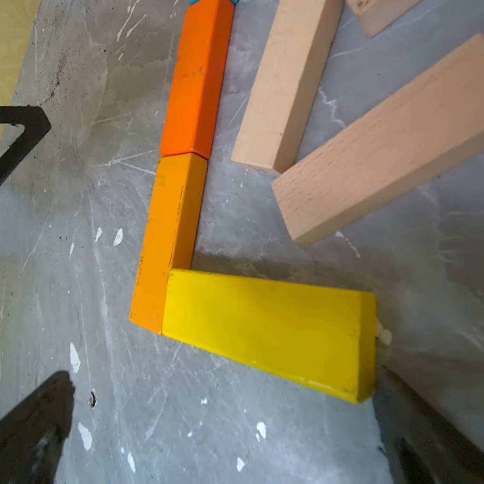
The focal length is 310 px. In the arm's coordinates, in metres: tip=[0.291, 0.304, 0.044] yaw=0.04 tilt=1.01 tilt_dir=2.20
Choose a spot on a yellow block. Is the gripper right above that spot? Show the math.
Yellow block: at (267, 325)
Where the gripper would land: (281, 375)
Offset right in the image ≈ 0.005 m, ignoring height (the point only appears left of the landing spot because of the viewpoint)
Offset up in the image ≈ 0.017 m
Image right, in the arm's axes = (cos(yaw), sin(yaw)) = (cos(0.04), sin(0.04)) = (0.999, 0.040)
Image up, in the arm's axes = (-sin(yaw), cos(yaw)) = (-0.040, 0.999)
Move = offset right × image right + offset up × image up = 0.005 × (0.999, 0.040) + 0.017 × (-0.040, 0.999) = (0.004, 0.017) m
Goal = tip + move = (0.291, 0.304) + (0.004, 0.017) = (0.295, 0.321) m
Length of the move = √(0.004² + 0.017²) = 0.017 m
Lined up (within 0.02 m)? 0.017 < 0.02, so yes
